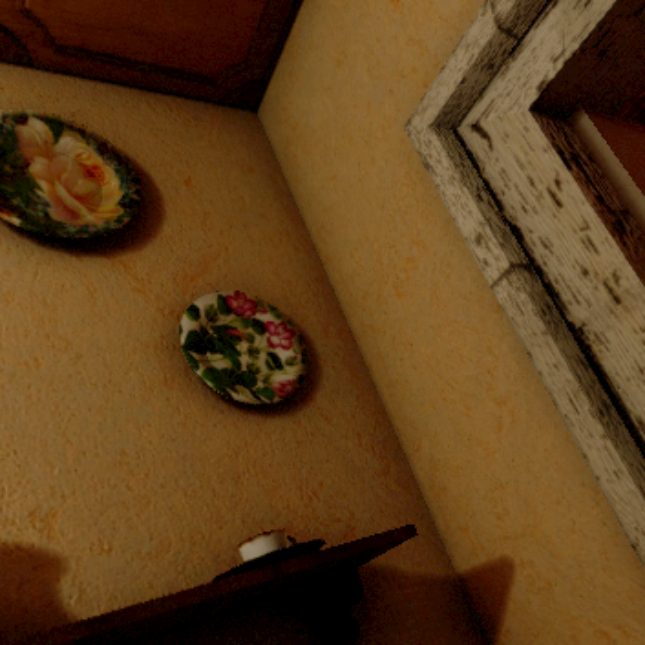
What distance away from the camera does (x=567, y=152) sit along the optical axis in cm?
107

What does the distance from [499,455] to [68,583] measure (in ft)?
2.67

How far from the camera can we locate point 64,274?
49.2 inches

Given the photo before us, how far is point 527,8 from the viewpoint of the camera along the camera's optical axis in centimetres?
108

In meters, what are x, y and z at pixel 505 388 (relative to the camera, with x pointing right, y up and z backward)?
(0.36, -0.14, -1.13)

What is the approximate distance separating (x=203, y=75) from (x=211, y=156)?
242mm

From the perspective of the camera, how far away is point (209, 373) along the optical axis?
4.03ft

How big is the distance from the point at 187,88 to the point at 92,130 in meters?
0.40

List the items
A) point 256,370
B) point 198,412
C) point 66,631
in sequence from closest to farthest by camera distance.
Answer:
1. point 66,631
2. point 198,412
3. point 256,370

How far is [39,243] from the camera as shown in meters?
1.27

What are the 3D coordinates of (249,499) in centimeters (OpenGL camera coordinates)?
(-15, -36, -112)

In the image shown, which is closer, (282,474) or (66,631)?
(66,631)

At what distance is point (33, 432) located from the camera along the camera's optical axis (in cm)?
102

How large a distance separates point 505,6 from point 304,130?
2.35 ft

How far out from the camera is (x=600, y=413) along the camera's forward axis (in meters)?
0.93

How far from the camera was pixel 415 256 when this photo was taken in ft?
4.39

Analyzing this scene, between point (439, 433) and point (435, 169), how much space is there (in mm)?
552

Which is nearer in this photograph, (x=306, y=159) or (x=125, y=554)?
(x=125, y=554)

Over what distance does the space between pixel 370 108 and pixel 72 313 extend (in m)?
0.82

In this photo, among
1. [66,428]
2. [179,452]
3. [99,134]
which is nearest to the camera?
[66,428]

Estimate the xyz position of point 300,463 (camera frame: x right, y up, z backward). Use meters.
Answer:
(-0.05, -0.31, -1.22)

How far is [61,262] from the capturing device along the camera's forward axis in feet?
4.15

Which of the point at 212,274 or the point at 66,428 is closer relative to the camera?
the point at 66,428
